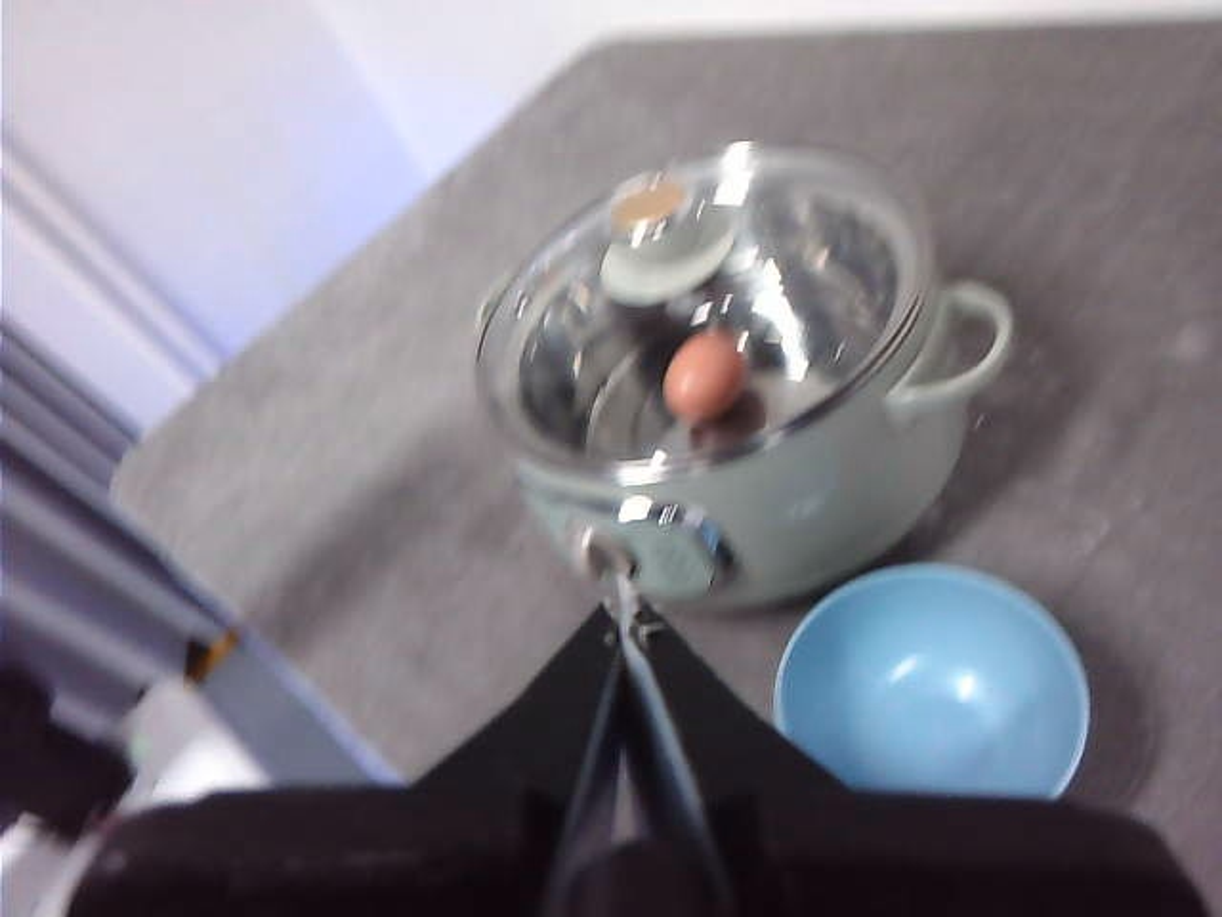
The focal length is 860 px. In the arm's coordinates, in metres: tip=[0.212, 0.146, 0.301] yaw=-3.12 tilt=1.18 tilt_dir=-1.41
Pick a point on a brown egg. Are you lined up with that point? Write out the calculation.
Brown egg: at (707, 373)
Spot straight below the gripper: below the picture
Error right in the picture ≈ -0.018 m
Error up in the picture ≈ 0.289 m
Picture right, in the arm's axes = (cos(yaw), sin(yaw)) = (cos(-3.12), sin(-3.12)) = (-1.000, -0.022)
Picture up, in the arm's axes = (-sin(yaw), cos(yaw)) = (0.022, -1.000)
Move = error right × picture right + error up × picture up = -0.018 × (-1.000, -0.022) + 0.289 × (0.022, -1.000) = (0.024, -0.289) m
Target = tip + move = (0.212, 0.146) + (0.024, -0.289) = (0.236, -0.143) m
Distance to move = √(0.024² + (-0.289)²) = 0.290 m
Lined up (within 0.02 m)? 0.290 ≥ 0.02, so no
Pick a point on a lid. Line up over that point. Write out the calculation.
Lid: at (787, 253)
Spot straight below the gripper: below the picture
Error right in the picture ≈ 0.039 m
Error up in the picture ≈ 0.356 m
Picture right, in the arm's axes = (cos(yaw), sin(yaw)) = (cos(-3.12), sin(-3.12)) = (-1.000, -0.022)
Picture up, in the arm's axes = (-sin(yaw), cos(yaw)) = (0.022, -1.000)
Move = error right × picture right + error up × picture up = 0.039 × (-1.000, -0.022) + 0.356 × (0.022, -1.000) = (-0.031, -0.357) m
Target = tip + move = (0.212, 0.146) + (-0.031, -0.357) = (0.181, -0.211) m
Distance to move = √((-0.031)² + (-0.357)²) = 0.358 m
Lined up before moving (within 0.02 m)? 0.358 ≥ 0.02, so no
